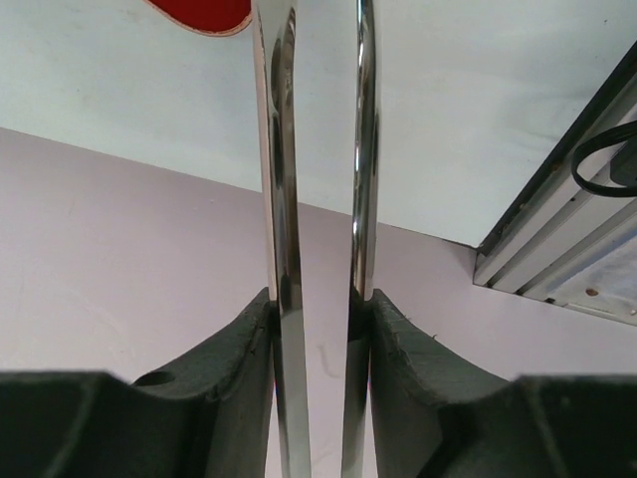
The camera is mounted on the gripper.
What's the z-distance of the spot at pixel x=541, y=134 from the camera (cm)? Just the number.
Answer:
22
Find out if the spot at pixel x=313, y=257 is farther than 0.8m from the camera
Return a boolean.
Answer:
False
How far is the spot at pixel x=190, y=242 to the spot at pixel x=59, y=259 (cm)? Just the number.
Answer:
14
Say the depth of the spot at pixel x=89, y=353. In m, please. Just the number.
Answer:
0.41
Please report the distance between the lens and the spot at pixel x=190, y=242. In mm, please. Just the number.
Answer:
448
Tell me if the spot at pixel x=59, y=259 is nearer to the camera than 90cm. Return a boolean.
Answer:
True
